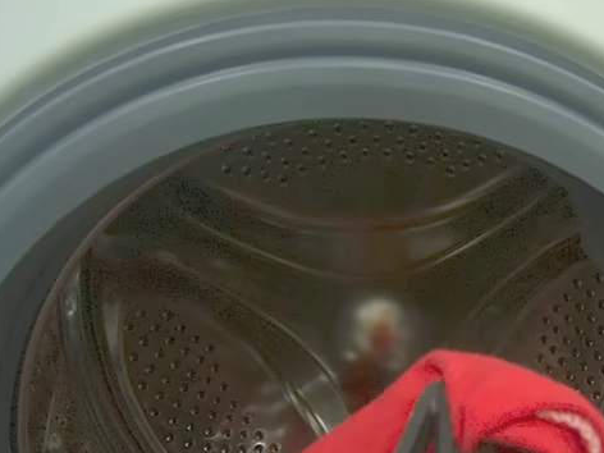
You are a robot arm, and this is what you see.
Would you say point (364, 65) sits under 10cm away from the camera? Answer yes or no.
No.
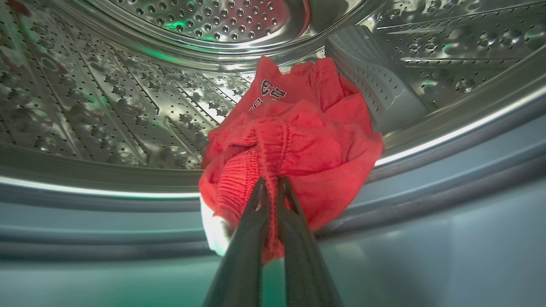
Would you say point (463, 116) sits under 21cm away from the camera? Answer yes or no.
Yes.
